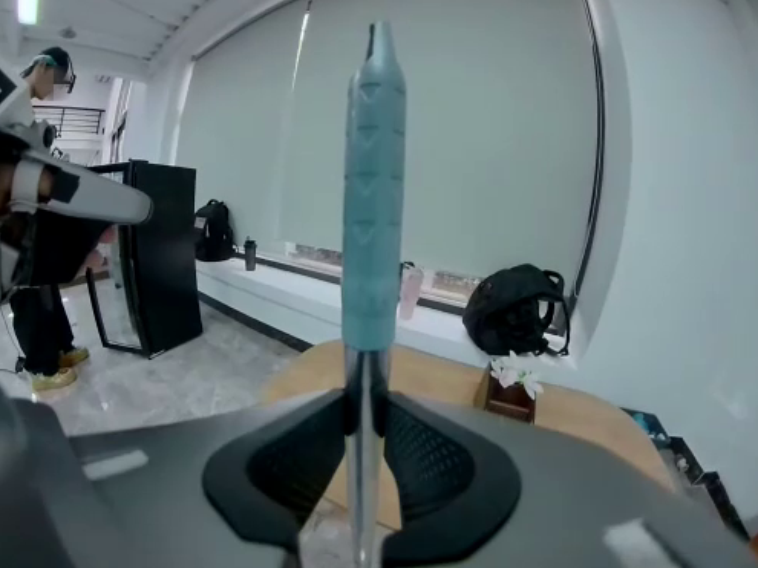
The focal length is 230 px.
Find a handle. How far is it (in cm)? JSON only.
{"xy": [379, 92], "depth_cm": 7.0}
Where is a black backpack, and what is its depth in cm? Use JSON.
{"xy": [215, 235], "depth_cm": 160.4}
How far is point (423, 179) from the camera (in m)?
1.039
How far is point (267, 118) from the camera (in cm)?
133.2
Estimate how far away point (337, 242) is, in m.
1.310
